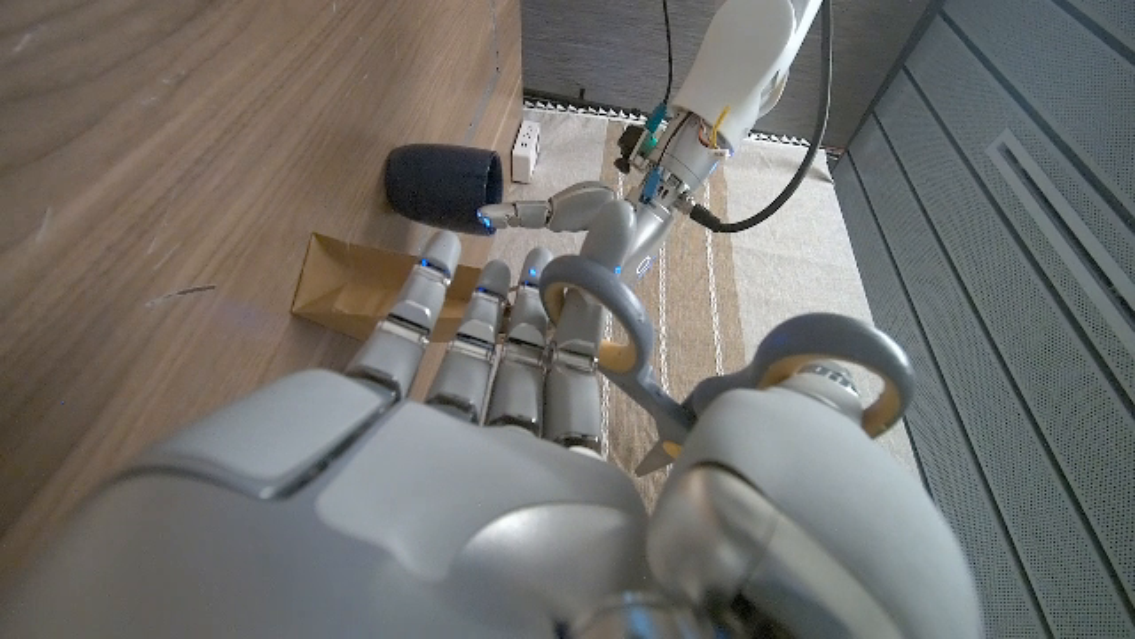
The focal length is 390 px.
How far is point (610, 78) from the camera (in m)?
1.98
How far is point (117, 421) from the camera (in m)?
0.19
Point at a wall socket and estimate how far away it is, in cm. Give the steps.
Position in the image: (531, 144)
Edge pixels: (521, 184), (528, 122)
Span in pixels = √((528 − 521)² + (184 − 122)²) = 62 px
Real span ≈ 16.5 cm
Depth = focal length × real span ÷ span in pixels = 390 × 16.5 ÷ 62 = 103.8 cm
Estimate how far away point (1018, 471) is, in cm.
115.3
